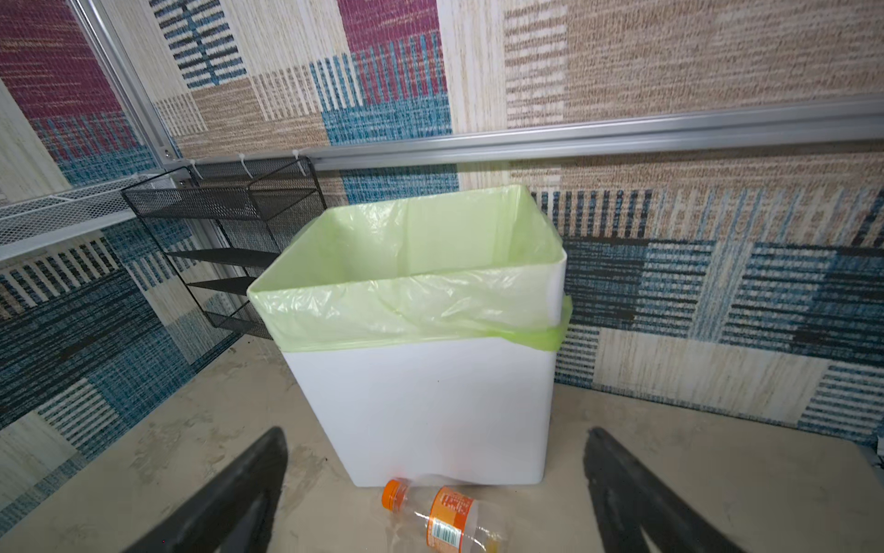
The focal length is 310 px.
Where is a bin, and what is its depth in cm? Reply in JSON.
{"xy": [412, 308], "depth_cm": 26.4}
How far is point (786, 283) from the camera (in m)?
0.365
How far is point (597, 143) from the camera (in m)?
0.340
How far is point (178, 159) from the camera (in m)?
0.645
